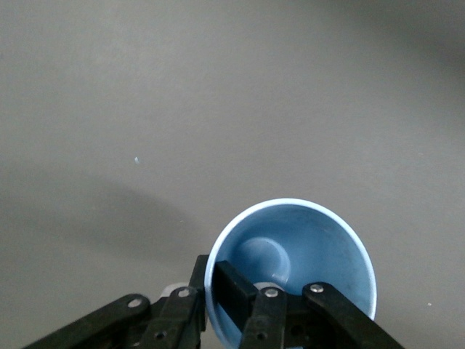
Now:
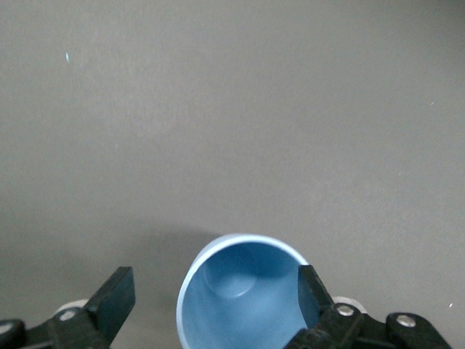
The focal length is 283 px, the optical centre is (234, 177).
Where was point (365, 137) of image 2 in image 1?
[367, 190]
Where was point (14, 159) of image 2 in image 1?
[115, 240]
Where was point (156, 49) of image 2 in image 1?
[201, 143]
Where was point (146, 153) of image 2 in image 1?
[204, 224]
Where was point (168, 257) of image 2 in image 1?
hidden
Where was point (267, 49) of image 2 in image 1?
[286, 129]
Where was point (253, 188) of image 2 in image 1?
hidden
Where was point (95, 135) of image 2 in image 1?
[167, 216]
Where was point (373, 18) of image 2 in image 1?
[373, 87]
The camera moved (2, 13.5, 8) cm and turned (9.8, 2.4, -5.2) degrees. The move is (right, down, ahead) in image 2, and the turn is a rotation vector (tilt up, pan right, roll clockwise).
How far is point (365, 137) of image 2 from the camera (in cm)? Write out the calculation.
Match in image 1: (367, 190)
Lens distortion: small
Without the rotation = (367, 190) rotated by (-9.8, -2.4, 5.2) degrees = (352, 250)
Shift in y = 250 − 137 = 113 px
Pixels from centre = 250 − 177 = 73 px
Depth = (focal length × move down − pixels from centre × move ahead) / shift = (283 × 13.5 − 73 × 8) / 113 = (3820.5 − 584) / 113 = 3236.5 / 113 = 28.6 cm
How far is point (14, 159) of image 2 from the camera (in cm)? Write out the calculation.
Match in image 1: (115, 240)
Lens distortion: small
Without the rotation = (115, 240) rotated by (-9.8, -2.4, 5.2) degrees = (86, 282)
Shift in y = 282 − 159 = 123 px
Pixels from centre = 282 − 177 = 105 px
Depth = (focal length × move down − pixels from centre × move ahead) / shift = (283 × 13.5 − 105 × 8) / 123 = (3820.5 − 840) / 123 = 2980.5 / 123 = 24.2 cm
